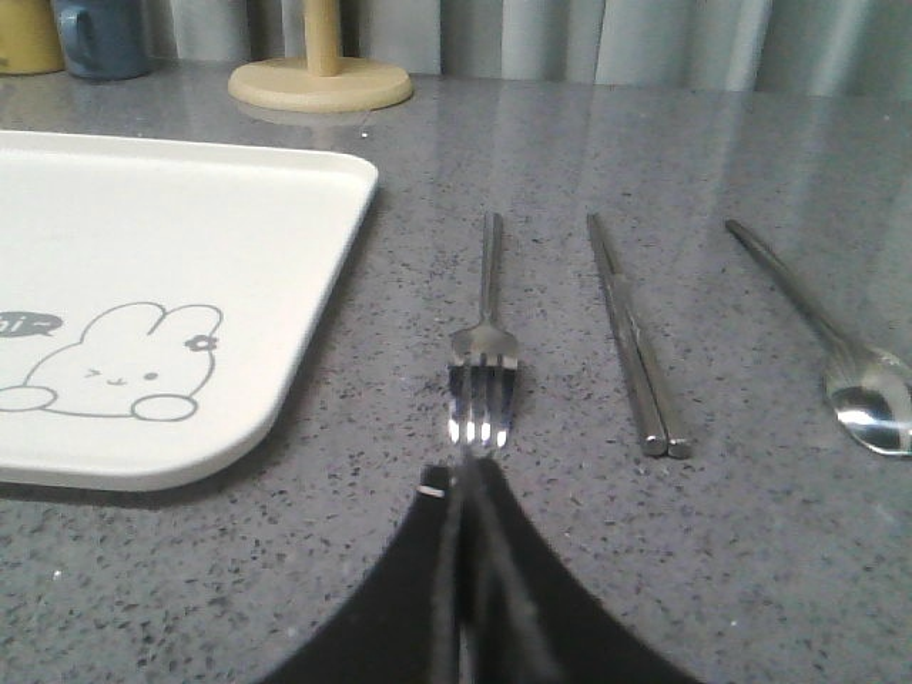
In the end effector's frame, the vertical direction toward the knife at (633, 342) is down.
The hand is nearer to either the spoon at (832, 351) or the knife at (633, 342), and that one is the knife.
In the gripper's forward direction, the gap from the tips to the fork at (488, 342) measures 0.14 m.
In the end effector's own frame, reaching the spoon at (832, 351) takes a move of 0.14 m to the right, 0.04 m down and 0.16 m forward.
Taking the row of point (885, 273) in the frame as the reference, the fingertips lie below it.
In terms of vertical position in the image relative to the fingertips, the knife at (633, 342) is further up.
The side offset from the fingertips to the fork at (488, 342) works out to 0.01 m to the right.
